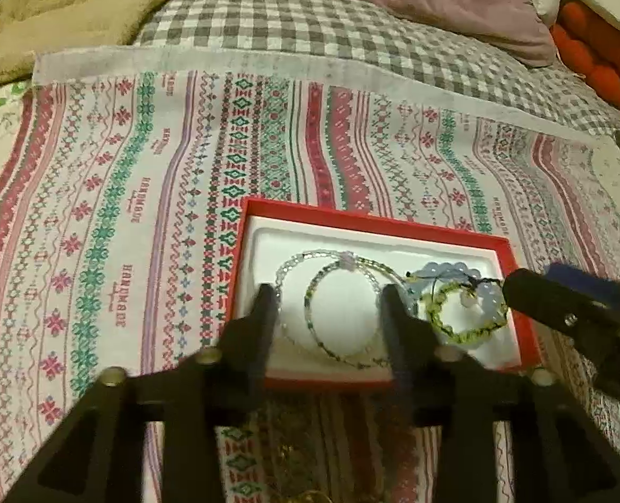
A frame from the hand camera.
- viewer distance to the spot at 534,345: 16.2 centimeters
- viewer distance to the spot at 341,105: 29.3 centimeters
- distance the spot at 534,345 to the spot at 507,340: 1.9 centimeters
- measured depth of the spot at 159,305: 18.2 centimeters
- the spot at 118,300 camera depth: 17.5 centimeters
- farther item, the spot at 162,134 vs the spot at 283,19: The spot at 283,19
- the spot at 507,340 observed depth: 17.6 centimeters
